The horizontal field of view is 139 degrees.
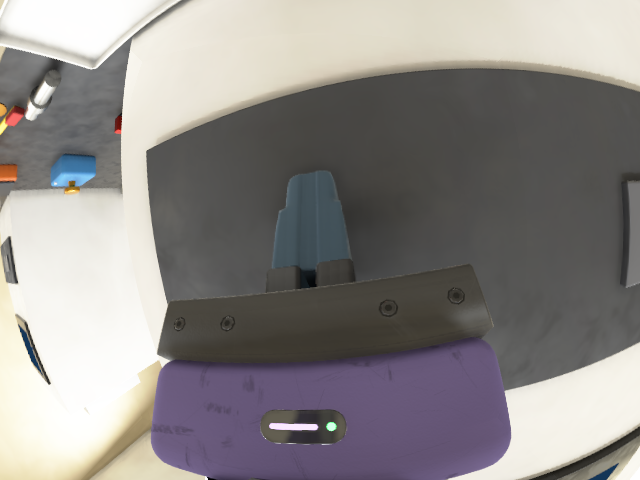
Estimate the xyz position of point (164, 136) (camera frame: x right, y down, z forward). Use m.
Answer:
(-0.139, -0.093, 0.195)

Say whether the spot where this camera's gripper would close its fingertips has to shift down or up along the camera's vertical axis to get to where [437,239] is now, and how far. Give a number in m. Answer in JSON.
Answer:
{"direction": "down", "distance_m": 0.018}

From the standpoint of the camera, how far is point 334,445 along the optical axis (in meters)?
0.04

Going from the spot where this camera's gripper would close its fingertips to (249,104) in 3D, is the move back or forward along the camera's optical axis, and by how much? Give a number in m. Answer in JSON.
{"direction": "forward", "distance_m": 0.041}

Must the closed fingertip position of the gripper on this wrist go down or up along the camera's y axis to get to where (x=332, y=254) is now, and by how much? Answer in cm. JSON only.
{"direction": "down", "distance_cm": 2.3}

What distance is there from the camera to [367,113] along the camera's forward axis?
139 mm

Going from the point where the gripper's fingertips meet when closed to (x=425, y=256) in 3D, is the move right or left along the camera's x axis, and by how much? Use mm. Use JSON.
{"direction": "right", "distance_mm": 61}

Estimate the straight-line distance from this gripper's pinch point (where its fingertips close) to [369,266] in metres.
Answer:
0.05

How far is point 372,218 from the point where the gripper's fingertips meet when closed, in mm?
36

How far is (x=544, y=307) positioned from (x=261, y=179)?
204 mm

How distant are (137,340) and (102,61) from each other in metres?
1.21

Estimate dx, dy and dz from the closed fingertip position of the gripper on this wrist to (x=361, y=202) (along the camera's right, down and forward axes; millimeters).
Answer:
(25, -3, 17)

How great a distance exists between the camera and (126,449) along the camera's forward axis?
1.58 m

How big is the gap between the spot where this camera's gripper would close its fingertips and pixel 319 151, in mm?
38

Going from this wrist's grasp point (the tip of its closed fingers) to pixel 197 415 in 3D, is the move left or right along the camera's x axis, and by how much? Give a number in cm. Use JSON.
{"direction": "left", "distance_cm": 3.0}

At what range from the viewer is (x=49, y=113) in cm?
26.3

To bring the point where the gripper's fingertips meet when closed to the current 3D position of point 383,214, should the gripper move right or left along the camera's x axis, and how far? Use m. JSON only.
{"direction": "right", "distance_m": 0.037}

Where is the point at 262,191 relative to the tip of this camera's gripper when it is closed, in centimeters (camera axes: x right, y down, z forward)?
(-3.5, -1.2, 3.1)

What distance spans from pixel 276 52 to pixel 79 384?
1266 mm

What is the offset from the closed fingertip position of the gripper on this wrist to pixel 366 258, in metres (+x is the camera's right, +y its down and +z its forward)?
(0.028, 0.029, 0.020)
